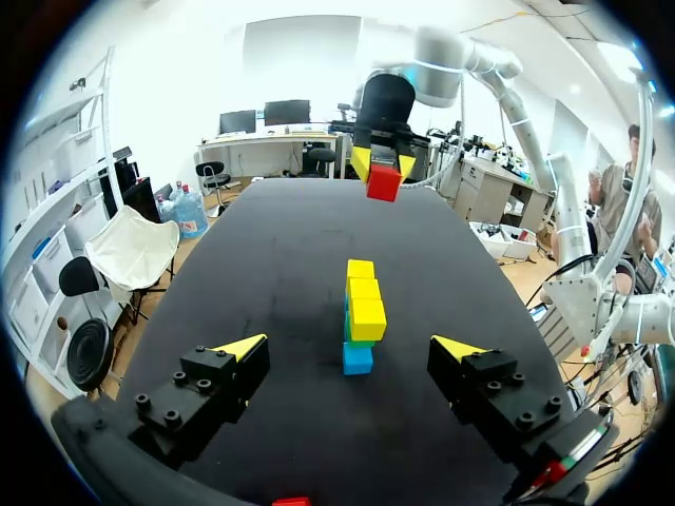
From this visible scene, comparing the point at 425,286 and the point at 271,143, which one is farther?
the point at 271,143

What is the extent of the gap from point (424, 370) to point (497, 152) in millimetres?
3267

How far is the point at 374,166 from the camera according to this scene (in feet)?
0.713

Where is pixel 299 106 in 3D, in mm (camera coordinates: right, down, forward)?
(-653, -2021, 2424)

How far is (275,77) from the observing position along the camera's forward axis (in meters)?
2.253

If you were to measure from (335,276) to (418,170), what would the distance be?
9.694 feet

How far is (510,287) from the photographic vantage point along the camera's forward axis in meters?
0.378

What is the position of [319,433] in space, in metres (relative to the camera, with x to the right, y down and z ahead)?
(-0.030, 0.185, 0.178)

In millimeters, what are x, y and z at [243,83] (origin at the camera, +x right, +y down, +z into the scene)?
(-1532, -2551, 2227)

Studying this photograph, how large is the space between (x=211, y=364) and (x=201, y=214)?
2151 mm

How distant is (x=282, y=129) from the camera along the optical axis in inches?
98.00

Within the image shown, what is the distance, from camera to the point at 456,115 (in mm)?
2395

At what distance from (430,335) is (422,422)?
0.421 ft

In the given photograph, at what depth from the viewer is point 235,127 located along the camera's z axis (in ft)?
8.283

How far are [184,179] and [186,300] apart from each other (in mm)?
2635

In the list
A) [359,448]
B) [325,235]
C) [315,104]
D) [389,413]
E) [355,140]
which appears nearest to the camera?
[359,448]

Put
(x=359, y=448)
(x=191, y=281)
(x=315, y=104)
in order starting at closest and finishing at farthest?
(x=359, y=448), (x=191, y=281), (x=315, y=104)

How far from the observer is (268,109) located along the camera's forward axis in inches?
93.93

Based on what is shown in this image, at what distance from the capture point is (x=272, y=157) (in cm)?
296.1

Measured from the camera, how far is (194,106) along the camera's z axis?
6.021 feet

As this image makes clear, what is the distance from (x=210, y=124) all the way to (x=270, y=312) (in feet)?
10.973

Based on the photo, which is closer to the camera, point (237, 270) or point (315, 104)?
point (237, 270)

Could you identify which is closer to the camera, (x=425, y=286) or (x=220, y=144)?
(x=425, y=286)
